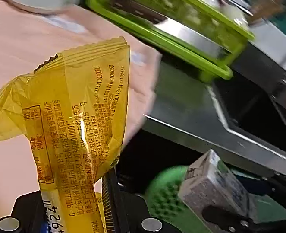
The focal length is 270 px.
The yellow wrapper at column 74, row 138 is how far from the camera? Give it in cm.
8.8 centimeters, roughly.

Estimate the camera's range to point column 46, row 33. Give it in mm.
Somewhere near 439 millimeters.

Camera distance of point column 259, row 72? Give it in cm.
The depth is 101.2 centimeters.

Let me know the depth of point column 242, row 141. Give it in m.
I'd say 0.581 meters.

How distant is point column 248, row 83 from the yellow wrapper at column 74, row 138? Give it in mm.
I get 996 millimeters.

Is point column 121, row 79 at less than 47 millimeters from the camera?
No.

